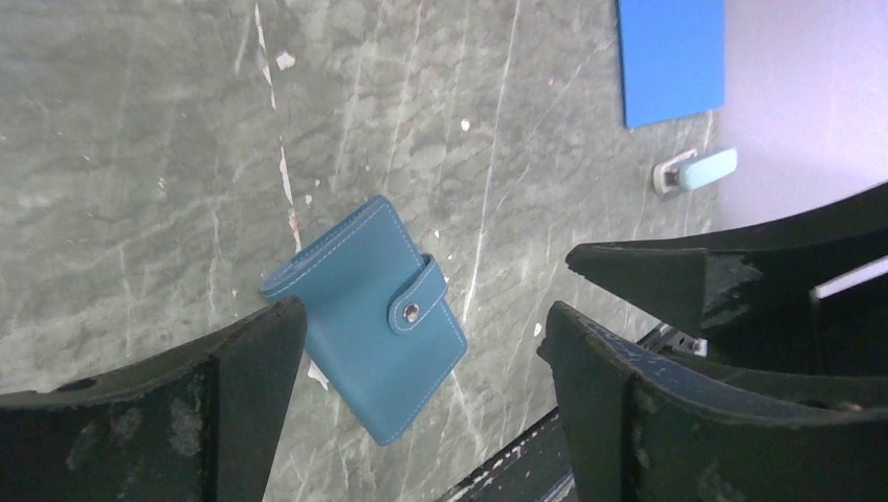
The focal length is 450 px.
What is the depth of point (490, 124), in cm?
28.7
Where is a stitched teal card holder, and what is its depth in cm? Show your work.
Location: (386, 345)
Edge pixels: (320, 367), (441, 274)
Span in the image = sqrt((441 - 320)**2 + (367 - 274)**2) = 153 px
Physical span ~ 7.7 cm
Depth = focal length * physical span / span in the image = 450 * 7.7 / 153 = 22.6 cm
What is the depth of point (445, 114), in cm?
26.1
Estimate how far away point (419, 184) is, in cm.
25.1
